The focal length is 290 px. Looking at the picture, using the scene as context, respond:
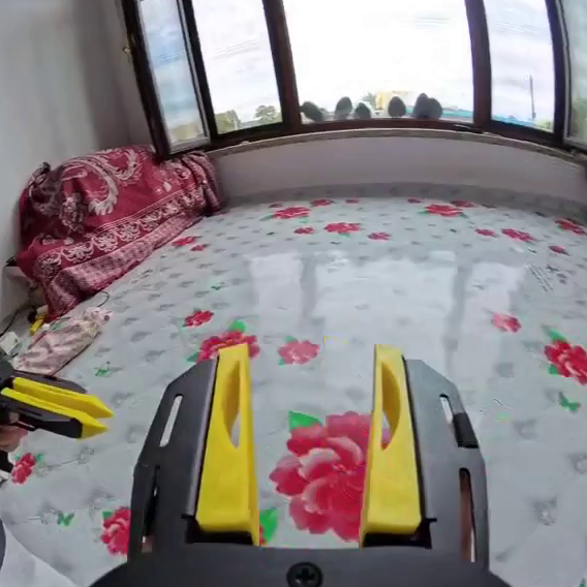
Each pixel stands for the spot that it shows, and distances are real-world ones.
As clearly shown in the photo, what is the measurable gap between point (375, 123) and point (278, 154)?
0.569 m

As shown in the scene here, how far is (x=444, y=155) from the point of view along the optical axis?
4.218 feet

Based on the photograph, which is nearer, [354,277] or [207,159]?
[354,277]

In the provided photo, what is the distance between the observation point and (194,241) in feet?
3.848

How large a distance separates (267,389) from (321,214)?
36.18 inches

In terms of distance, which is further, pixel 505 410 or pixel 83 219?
pixel 83 219

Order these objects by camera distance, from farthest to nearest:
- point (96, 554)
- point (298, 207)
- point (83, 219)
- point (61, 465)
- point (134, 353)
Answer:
point (298, 207)
point (83, 219)
point (134, 353)
point (61, 465)
point (96, 554)

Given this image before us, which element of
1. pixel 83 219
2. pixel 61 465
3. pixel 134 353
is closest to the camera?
pixel 61 465

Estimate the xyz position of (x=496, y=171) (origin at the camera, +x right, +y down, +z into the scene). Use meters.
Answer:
(1.027, -0.682, 1.245)

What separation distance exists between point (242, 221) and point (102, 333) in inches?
31.36

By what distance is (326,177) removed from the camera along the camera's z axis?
1.502m

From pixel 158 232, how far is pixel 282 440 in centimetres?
113.9

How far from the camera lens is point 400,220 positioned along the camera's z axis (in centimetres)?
105.3

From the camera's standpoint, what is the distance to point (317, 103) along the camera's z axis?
1.523 metres

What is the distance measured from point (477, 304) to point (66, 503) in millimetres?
837

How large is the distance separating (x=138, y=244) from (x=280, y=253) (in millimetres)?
628

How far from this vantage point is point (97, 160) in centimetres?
99.3

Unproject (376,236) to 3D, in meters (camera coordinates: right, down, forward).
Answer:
(0.270, -0.194, 0.935)

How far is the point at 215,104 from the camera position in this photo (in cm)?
161.8

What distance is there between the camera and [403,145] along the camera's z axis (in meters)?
1.314

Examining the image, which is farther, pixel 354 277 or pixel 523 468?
pixel 354 277

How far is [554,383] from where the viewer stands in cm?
34.8

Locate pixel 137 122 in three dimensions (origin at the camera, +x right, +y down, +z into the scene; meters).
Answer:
(-0.906, -1.065, 1.474)
